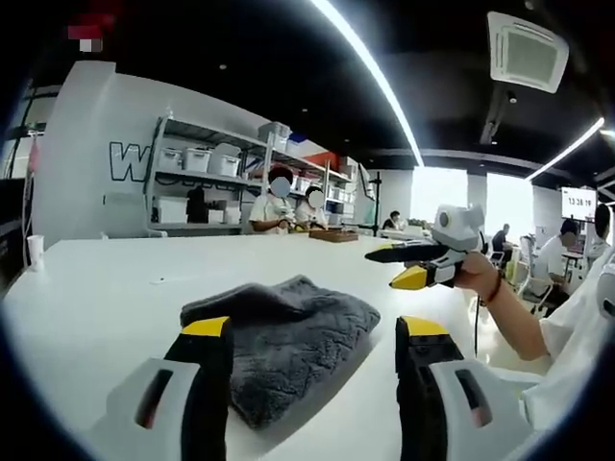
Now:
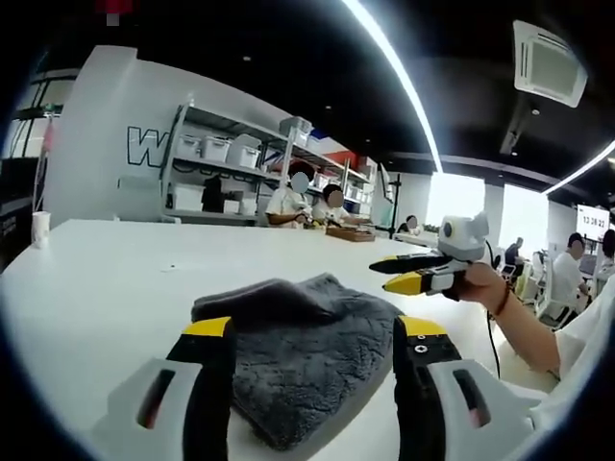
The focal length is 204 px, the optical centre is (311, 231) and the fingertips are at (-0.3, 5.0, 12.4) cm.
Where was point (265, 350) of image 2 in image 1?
[241, 344]
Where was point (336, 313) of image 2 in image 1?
[306, 310]
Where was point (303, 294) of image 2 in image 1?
[274, 295]
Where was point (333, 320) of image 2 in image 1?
[304, 316]
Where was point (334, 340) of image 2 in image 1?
[303, 334]
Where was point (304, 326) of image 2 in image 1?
[276, 322]
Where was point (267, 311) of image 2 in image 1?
[243, 312]
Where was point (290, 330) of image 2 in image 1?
[264, 327]
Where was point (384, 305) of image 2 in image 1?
[353, 301]
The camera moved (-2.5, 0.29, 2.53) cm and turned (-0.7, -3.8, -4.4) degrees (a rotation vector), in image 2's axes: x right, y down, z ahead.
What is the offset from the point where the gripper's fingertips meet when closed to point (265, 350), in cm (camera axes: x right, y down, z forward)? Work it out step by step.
Same point in image 1: (241, 344)
Lens distortion: too large to triangulate
Depth by eye ≈ 14.5 cm
Right of the camera ≈ -3.8 cm
Down from the camera ≈ 9.8 cm
Offset = (right, down, depth) - fingertips = (-3.8, 9.8, 14.5) - (-0.3, 5.0, 12.4) = (-3.5, 4.8, 2.1) cm
Between the fingers? no
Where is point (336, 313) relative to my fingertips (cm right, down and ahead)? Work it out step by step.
Same point in image 1: (306, 310)
Lens distortion: too large to triangulate
Depth by eye ≈ 21.1 cm
Right of the camera ≈ 2.8 cm
Down from the camera ≈ 9.0 cm
Offset = (right, down, depth) - fingertips = (2.8, 9.0, 21.1) - (-0.3, 5.0, 12.4) = (3.1, 4.0, 8.7) cm
Between the fingers? no
